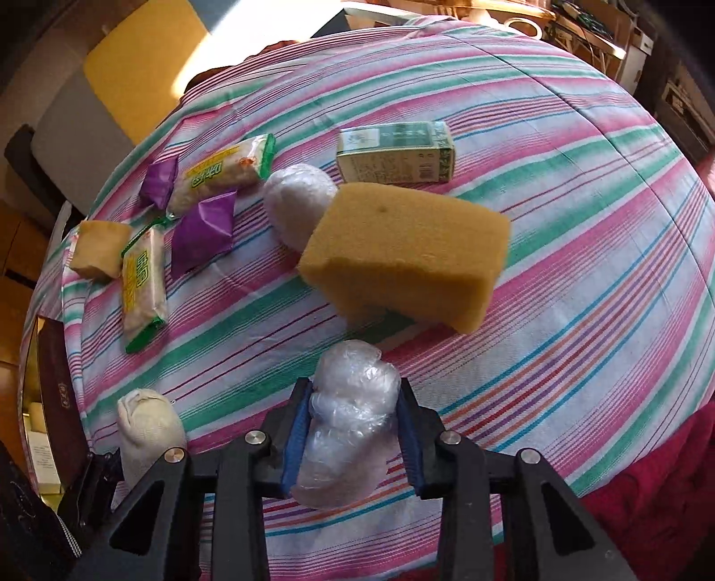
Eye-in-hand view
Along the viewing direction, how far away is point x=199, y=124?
249 mm.

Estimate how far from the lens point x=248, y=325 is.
158 mm.

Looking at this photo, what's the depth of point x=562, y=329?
114 mm.

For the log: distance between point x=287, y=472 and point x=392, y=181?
167 mm.

